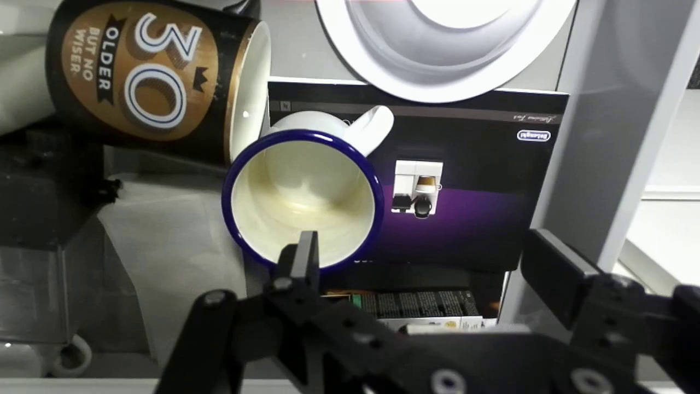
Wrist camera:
(1) Estimate, in the real 3D scene, the distance from pixel [357, 97] to pixel [498, 234].
A) 16.1 cm B) 9.5 cm
Solution: A) 16.1 cm
(2) Depth to pixel [241, 232], please.
A) 37.9 cm B) 22.0 cm
Solution: B) 22.0 cm
(3) Pixel [520, 161] — depth?
A) 28.0 cm B) 46.5 cm
Solution: A) 28.0 cm
(4) Calculate the distance from pixel [455, 205] to pixel [100, 368].
A) 75.0 cm B) 153.3 cm C) 313.6 cm D) 36.6 cm
Solution: D) 36.6 cm
(5) how far pixel [507, 52] from pixel [520, 161]
A) 3.9 cm B) 8.0 cm C) 16.1 cm D) 32.6 cm
Solution: B) 8.0 cm
(6) Say the depth of pixel [100, 368].
A) 14.0 cm B) 22.5 cm C) 36.2 cm
Solution: C) 36.2 cm
(7) I want to know how far pixel [507, 52] is from the camera.
A) 89.4 cm B) 24.9 cm C) 47.1 cm D) 13.1 cm
Solution: B) 24.9 cm
